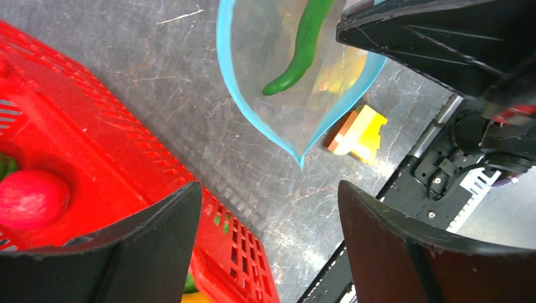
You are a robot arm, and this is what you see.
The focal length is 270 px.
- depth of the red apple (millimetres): 340
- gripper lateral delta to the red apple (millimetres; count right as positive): -297
